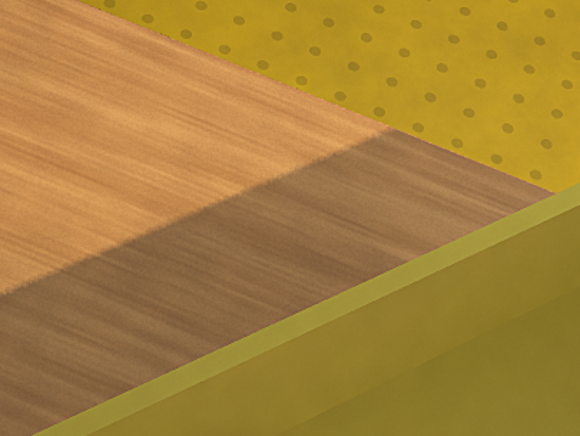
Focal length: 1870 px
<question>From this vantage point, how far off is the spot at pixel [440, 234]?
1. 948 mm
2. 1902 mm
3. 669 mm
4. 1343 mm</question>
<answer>3. 669 mm</answer>
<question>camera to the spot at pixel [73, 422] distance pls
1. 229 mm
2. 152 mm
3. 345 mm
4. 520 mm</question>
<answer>4. 520 mm</answer>
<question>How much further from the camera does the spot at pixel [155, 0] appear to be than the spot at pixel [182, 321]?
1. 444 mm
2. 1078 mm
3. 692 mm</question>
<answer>2. 1078 mm</answer>
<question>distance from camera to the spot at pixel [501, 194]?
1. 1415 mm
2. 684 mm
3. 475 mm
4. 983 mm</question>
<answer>2. 684 mm</answer>
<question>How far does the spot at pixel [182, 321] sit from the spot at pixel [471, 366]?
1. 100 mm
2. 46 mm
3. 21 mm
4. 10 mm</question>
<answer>1. 100 mm</answer>
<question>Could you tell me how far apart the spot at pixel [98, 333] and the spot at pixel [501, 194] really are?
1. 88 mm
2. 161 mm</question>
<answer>2. 161 mm</answer>
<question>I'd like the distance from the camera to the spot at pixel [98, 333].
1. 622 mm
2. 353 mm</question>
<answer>1. 622 mm</answer>
